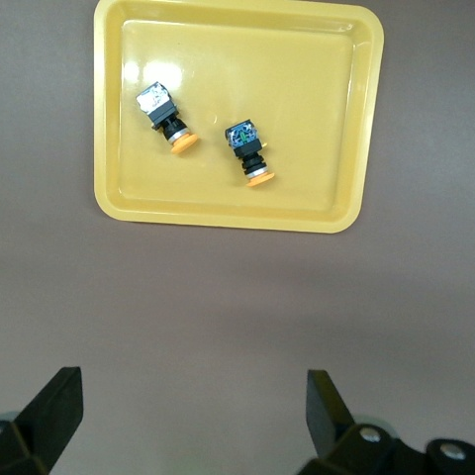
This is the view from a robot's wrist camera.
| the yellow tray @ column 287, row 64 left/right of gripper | Right. |
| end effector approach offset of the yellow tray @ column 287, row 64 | 33.8 cm. |
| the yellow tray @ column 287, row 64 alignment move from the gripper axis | 9.4 cm right / 23.8 cm up. |
